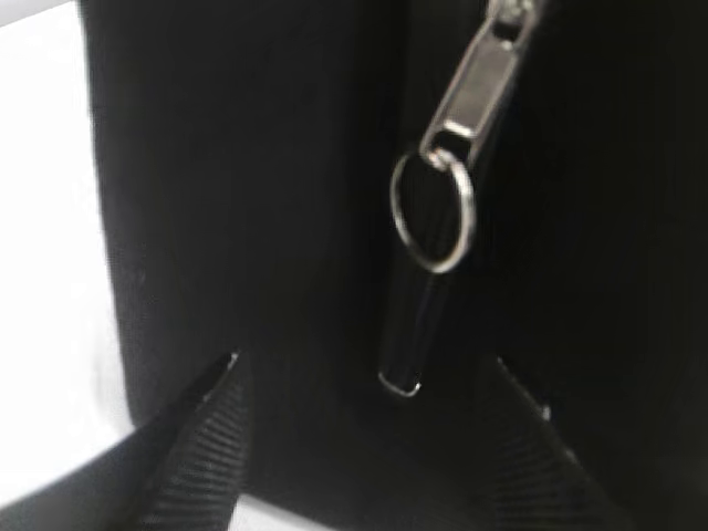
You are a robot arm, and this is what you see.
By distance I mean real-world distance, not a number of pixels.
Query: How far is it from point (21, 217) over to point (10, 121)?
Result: Approximately 2.5 inches
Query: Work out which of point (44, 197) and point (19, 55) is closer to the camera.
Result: Point (44, 197)
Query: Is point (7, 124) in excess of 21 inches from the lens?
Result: No
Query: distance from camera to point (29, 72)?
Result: Approximately 11.2 inches
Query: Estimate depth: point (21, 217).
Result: Approximately 9.0 inches
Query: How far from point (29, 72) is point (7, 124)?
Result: Approximately 1.6 inches
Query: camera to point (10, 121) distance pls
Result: Approximately 10.2 inches
